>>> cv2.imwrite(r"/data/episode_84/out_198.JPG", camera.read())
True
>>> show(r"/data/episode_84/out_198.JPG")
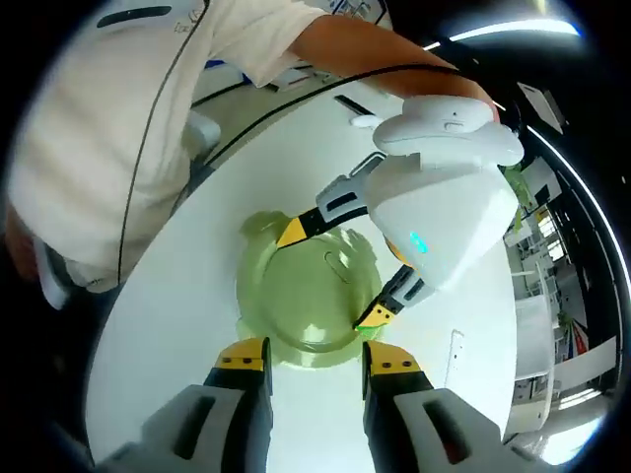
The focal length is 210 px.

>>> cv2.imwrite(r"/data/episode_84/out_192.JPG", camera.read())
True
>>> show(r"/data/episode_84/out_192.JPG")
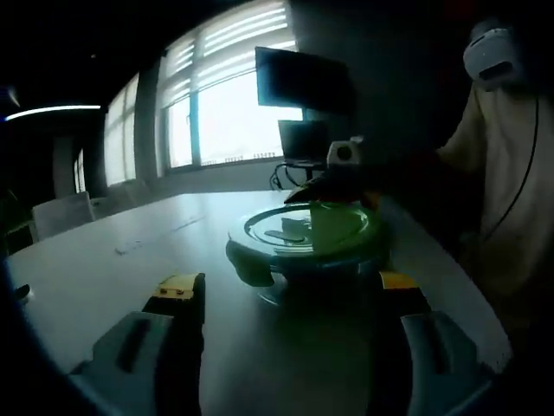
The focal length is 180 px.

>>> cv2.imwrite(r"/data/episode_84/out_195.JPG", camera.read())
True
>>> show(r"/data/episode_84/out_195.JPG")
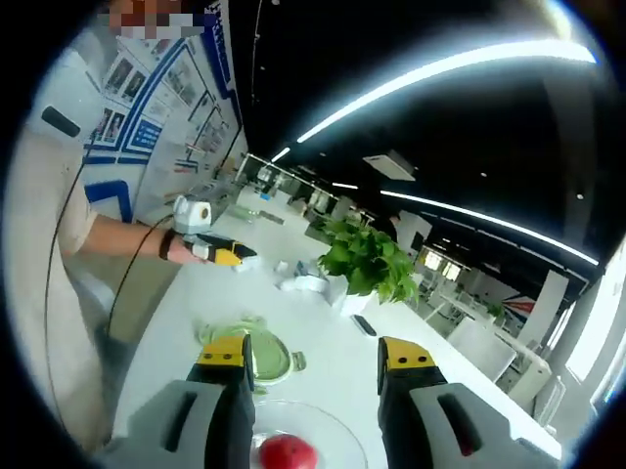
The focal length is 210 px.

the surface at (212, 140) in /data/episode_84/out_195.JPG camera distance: 352.3 centimeters.
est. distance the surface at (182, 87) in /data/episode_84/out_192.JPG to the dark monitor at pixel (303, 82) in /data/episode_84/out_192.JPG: 155.4 centimeters.
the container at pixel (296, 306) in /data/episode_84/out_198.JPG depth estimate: 19.6 centimeters.
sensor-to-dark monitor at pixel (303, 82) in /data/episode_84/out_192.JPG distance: 85.8 centimeters.
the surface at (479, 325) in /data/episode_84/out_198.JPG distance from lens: 43.9 centimeters.
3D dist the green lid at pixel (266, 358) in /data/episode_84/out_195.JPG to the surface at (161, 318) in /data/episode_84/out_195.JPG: 21.3 centimeters.
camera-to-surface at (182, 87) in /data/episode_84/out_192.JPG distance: 155.3 centimeters.
